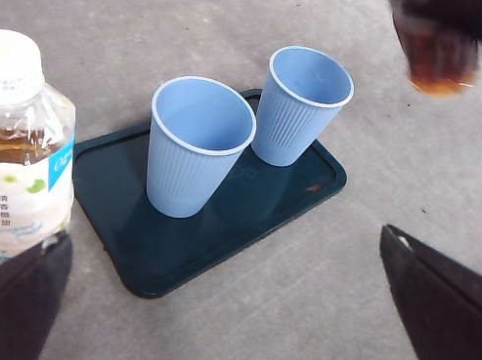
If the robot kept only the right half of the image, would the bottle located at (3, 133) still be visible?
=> no
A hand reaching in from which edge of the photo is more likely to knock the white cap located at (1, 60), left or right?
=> left
